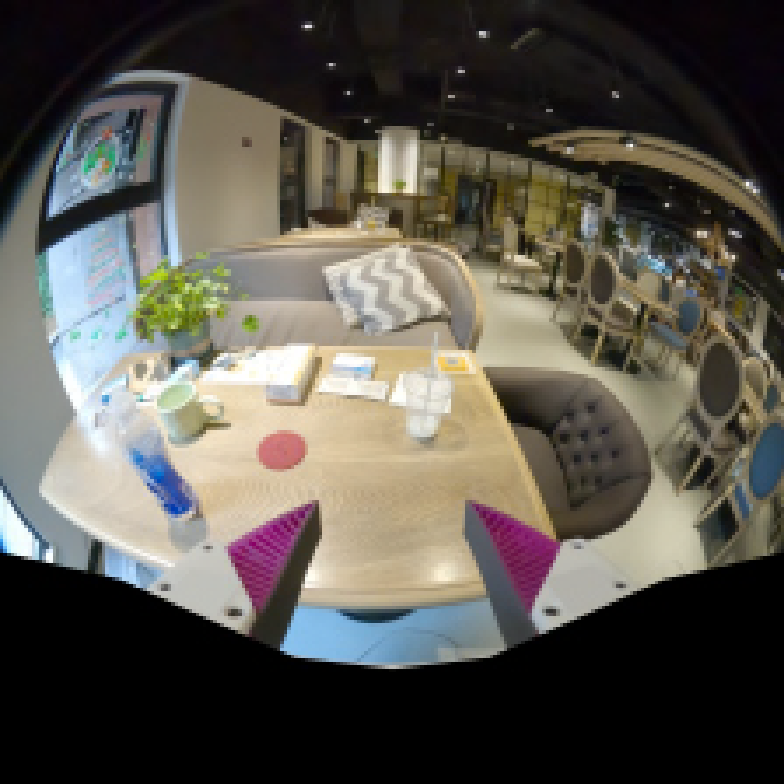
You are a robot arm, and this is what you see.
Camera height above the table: 41.1 cm.
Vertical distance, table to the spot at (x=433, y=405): 8.5 cm.
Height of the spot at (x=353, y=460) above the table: 0.0 cm.
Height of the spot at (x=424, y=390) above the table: 10.6 cm.
